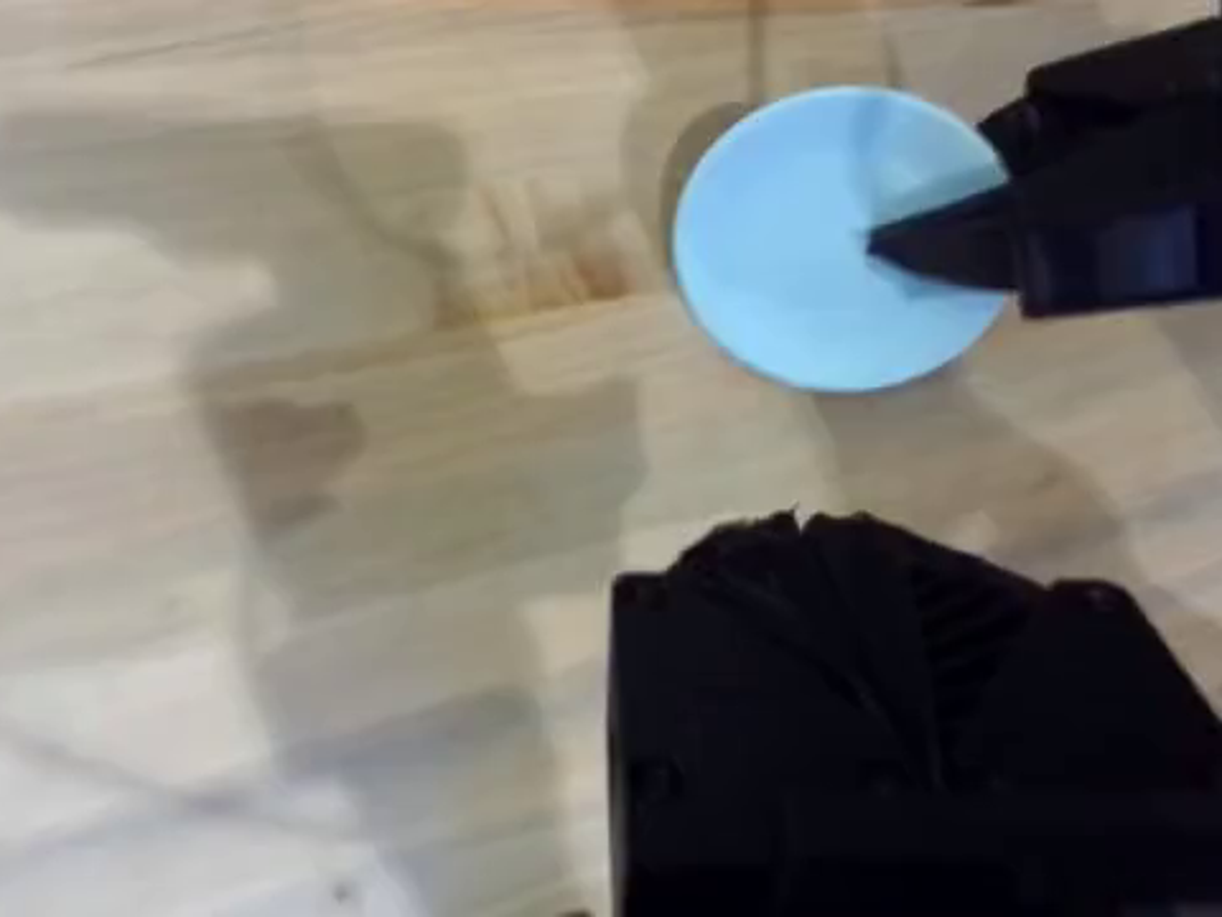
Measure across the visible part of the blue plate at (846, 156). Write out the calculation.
Physical span ~ 10.9 cm
Opposite edges: (838, 87), (838, 390)
Apparent span = 390 - 87 = 303 px
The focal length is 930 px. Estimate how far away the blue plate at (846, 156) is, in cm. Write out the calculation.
Depth = focal length * physical span / apparent span = 930 * 10.9 / 303 = 33.5 cm
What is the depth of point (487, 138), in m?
0.31
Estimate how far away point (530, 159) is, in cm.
31.8
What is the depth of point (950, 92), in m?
0.38
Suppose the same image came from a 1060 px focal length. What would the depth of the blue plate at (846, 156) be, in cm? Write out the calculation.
Depth = focal length * physical span / apparent span = 1060 * 10.9 / 303 = 38.1 cm
